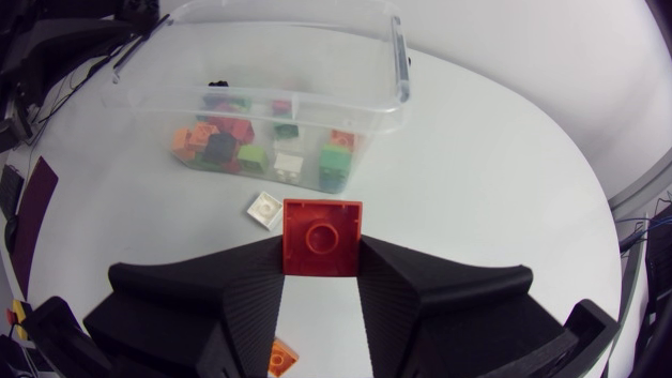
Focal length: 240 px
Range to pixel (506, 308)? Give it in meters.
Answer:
0.040 m.
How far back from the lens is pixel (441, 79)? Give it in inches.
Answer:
16.3 in.
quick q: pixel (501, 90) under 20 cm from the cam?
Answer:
No.
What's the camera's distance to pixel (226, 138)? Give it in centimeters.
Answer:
20.4 cm.
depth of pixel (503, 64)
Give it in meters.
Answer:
0.404 m.
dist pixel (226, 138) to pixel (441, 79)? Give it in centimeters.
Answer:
40.9 cm.
